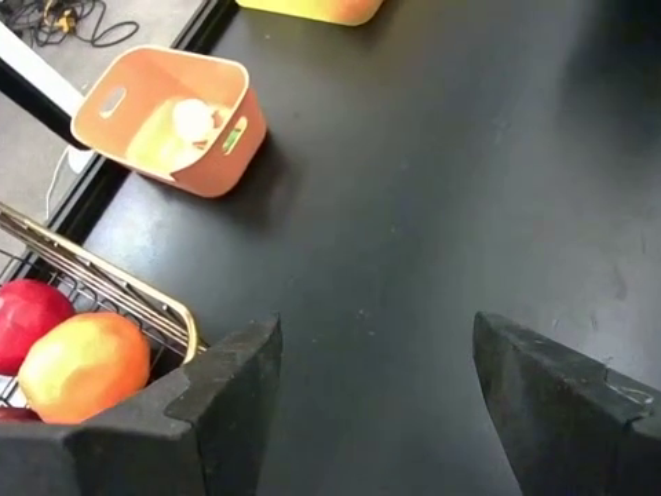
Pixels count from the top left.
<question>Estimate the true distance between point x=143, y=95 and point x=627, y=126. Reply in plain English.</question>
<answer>About 40.0 cm, straight-line.</answer>
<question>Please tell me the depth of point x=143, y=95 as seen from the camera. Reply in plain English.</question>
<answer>That's 42.0 cm.</answer>
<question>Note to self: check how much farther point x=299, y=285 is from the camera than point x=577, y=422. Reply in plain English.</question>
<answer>25.8 cm more distance.</answer>
